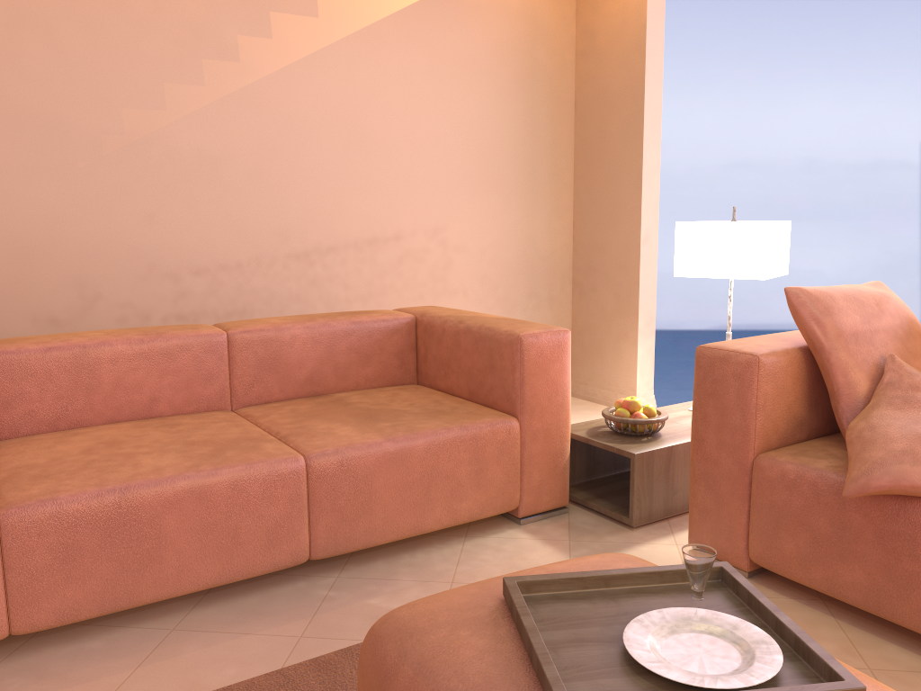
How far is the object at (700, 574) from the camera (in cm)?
143.2
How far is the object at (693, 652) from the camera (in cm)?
125.2
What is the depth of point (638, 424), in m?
2.839
